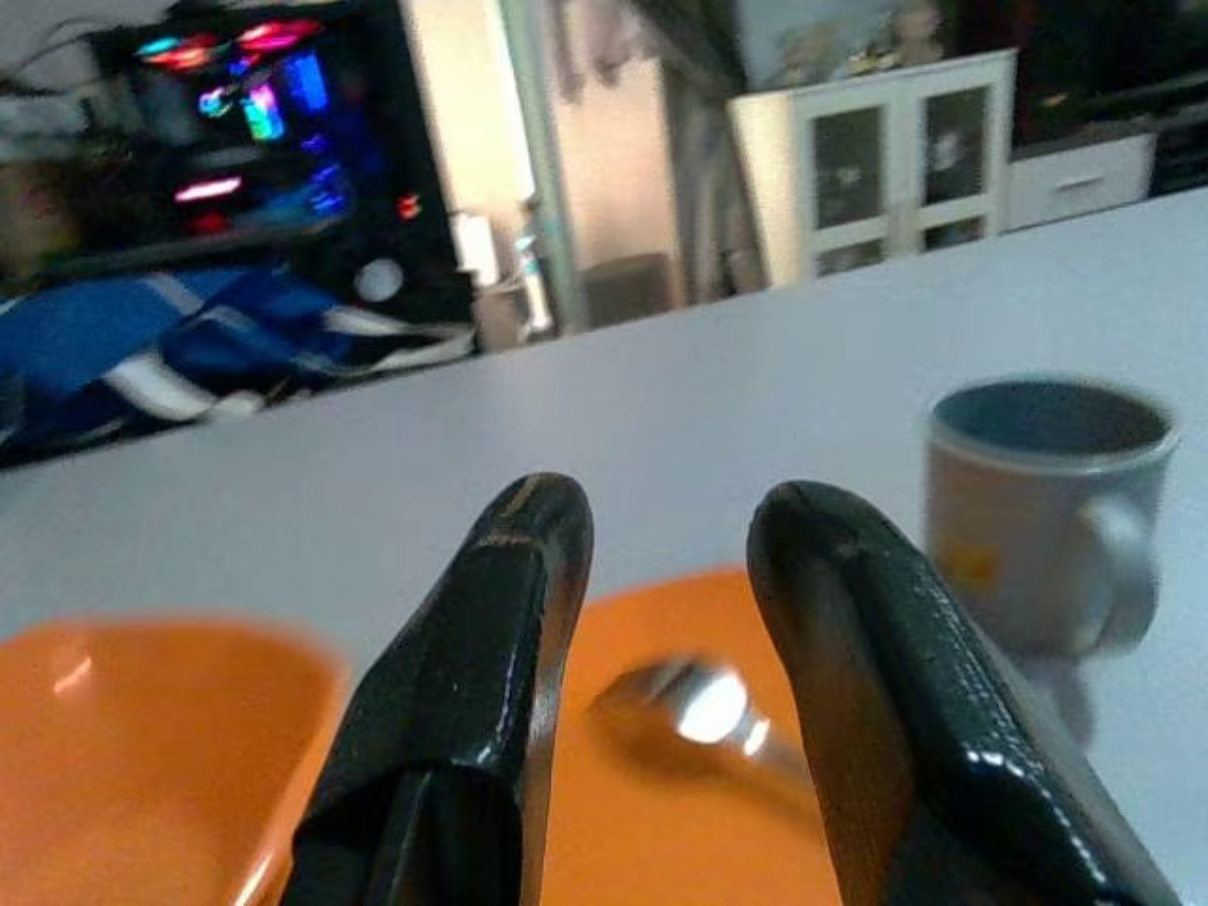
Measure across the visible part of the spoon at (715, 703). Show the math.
Actual size: about 2.6 cm
Edges: (701, 746), (728, 665)
Size in pixels = sqrt((728 - 701)^2 + (746 - 665)^2) = 85 px
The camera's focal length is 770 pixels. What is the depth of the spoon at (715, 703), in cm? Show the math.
Depth = focal length * actual size / size in pixels = 770 * 2.6 / 85 = 23.6 cm
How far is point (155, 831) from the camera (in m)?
0.24
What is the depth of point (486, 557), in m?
0.07
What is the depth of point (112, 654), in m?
0.27
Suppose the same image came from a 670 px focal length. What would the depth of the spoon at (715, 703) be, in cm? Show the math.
Depth = focal length * actual size / size in pixels = 670 * 2.6 / 85 = 20.5 cm
